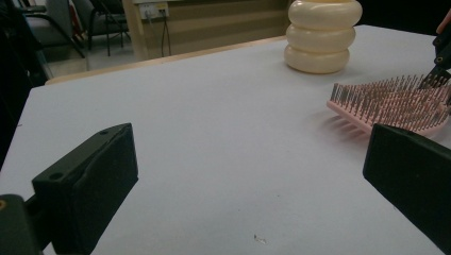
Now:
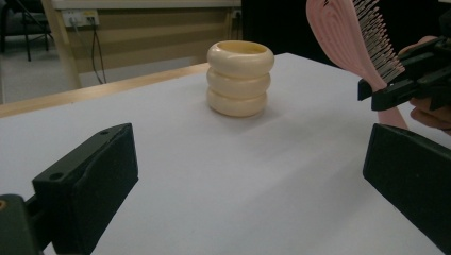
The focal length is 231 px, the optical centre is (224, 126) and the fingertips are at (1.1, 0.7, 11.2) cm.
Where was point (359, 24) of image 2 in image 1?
out of view
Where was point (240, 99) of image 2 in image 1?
[322, 53]
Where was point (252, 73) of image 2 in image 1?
[337, 24]
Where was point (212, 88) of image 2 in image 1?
[292, 45]
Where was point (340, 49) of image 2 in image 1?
out of view
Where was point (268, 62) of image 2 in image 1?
[355, 12]
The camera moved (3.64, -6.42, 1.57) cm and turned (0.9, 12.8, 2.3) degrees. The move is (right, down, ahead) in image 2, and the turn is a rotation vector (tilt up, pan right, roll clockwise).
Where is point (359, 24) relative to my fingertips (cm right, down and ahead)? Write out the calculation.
In image 1: out of view, so can't triangulate
Estimated depth ≈ 19.3 cm
Right of the camera ≈ 11.4 cm
Down from the camera ≈ -8.7 cm
From the fingertips = (right, down, depth) - fingertips = (11.4, -8.7, 19.3) - (1.1, 0.7, 11.2) = (10.3, -9.4, 8.1) cm
Would closing now pinch that exact spot? no
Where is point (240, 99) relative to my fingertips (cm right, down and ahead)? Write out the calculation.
In image 1: (322, 53)
Lens distortion: small
Without the rotation = (322, 53) rotated by (-0.9, -12.8, -2.3) degrees = (263, 59)
Disparity in y = 59 - 99 = -40 px
Pixels from centre = 59 - 126 = -67 px
Depth = (focal length × move down - pixels from centre × move ahead) / disparity = (231 × (-6.42) - (-67) × 1.57) / (-40) = (-1483.02 - (-105.19)) / (-40) = -1377.83 / (-40) = 34.4 cm
Right of the camera = (x - centre x) × depth / focal length = (240 - 224) × 34.4 / 231 = 2.4 cm
Down from the camera = (y - centre y) × depth / focal length = (99 - 126) × 34.4 / 231 = -4.0 cm
From the fingertips = (right, down, depth) - fingertips = (2.4, -4.0, 34.4) - (1.1, 0.7, 11.2) = (1.3, -4.7, 23.2) cm
Would closing now pinch that exact spot? no
